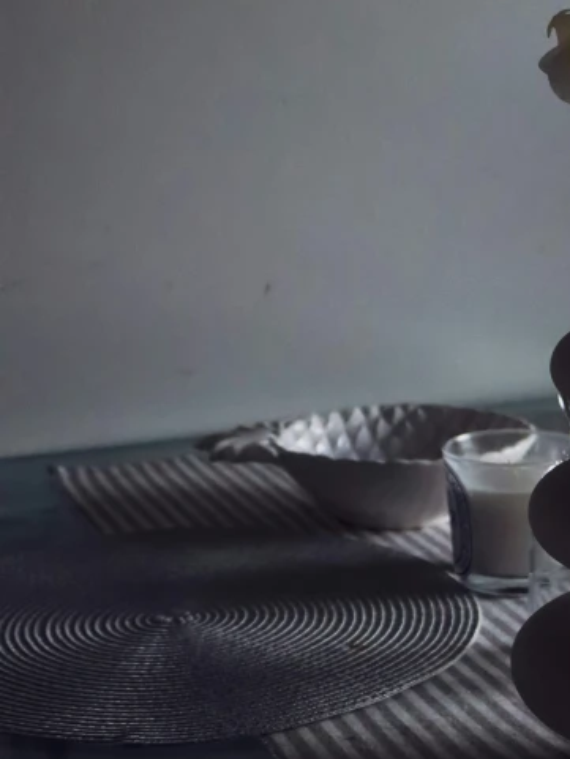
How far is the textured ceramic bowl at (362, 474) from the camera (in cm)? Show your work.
Edges: (229, 431), (527, 429)
Real span ≈ 22.8 cm
Span in pixels = √((527 - 229)² + (431 - 429)²) = 298 px
Focal length ≈ 1420 px
Depth = focal length · real span / span in pixels = 1420 · 22.8 / 298 = 108.6 cm
